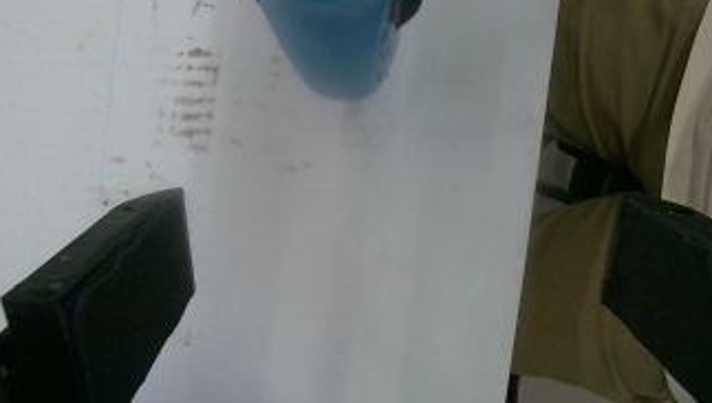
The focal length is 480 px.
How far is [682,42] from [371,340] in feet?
1.087

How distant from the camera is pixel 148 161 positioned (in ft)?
1.090

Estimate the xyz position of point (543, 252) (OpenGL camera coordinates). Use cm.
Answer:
(16.9, -4.6, -43.8)

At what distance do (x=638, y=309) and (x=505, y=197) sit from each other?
239 millimetres

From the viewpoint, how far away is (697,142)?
0.356m

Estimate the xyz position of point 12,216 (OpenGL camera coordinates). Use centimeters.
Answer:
(-24.9, -1.1, -34.1)

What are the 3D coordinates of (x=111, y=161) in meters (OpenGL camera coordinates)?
(-0.173, 0.028, -0.334)

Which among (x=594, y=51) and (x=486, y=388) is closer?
(x=486, y=388)

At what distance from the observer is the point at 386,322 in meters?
0.328

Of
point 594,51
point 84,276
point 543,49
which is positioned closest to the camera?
point 84,276

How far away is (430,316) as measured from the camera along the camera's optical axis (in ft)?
1.068

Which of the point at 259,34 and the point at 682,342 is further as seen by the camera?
the point at 259,34

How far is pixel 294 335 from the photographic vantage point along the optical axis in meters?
0.332

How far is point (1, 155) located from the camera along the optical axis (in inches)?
13.35

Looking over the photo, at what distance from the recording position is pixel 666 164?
1.235 ft

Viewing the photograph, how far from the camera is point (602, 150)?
0.444 m

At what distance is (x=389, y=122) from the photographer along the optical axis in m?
0.321

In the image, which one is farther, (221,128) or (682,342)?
(221,128)

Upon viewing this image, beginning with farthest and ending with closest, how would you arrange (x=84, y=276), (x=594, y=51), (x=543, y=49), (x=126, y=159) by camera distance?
1. (x=594, y=51)
2. (x=126, y=159)
3. (x=543, y=49)
4. (x=84, y=276)

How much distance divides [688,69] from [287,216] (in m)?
0.322

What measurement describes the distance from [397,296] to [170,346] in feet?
0.534

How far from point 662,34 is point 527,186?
0.612ft

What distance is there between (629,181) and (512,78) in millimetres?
235
